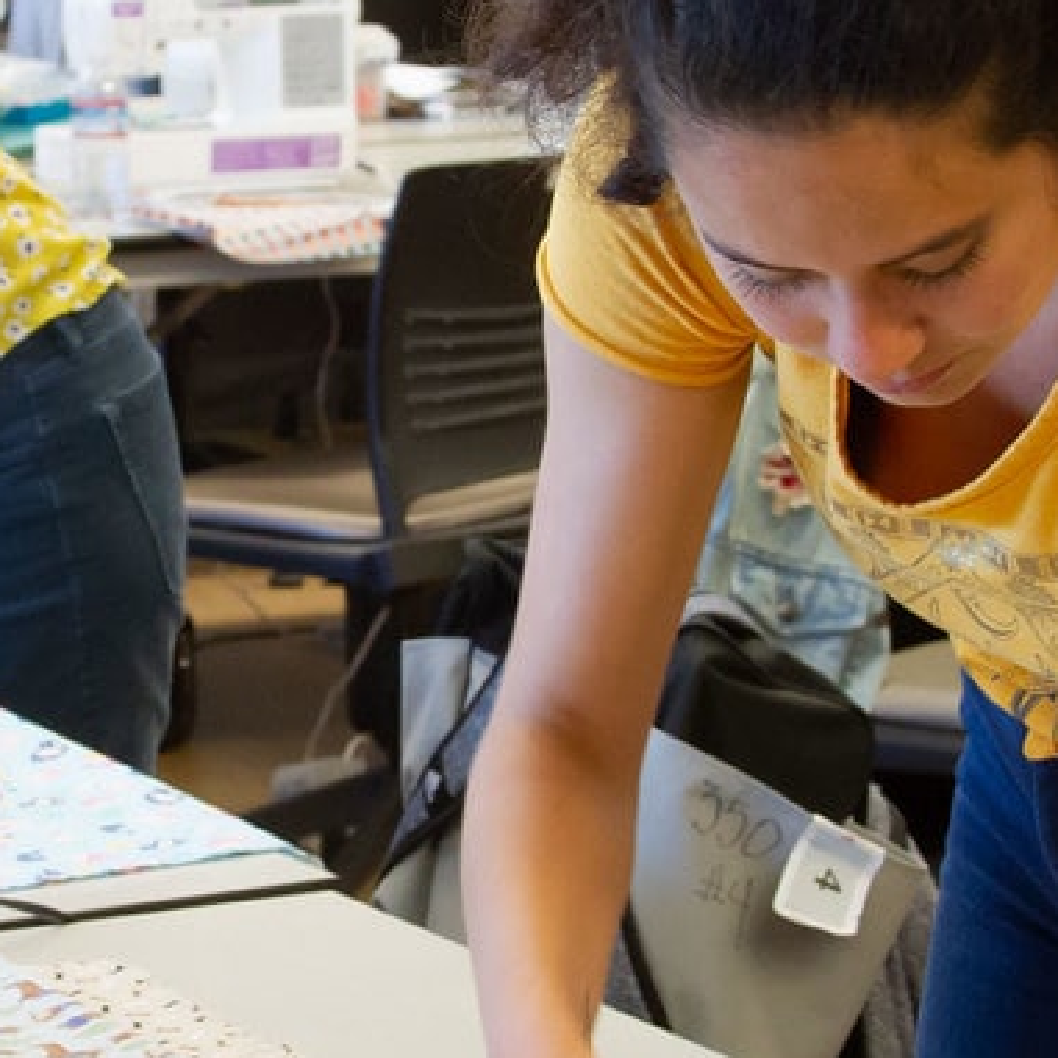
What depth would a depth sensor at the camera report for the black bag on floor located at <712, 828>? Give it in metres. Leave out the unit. 3.93
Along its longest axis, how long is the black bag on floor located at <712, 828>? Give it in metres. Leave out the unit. 0.45
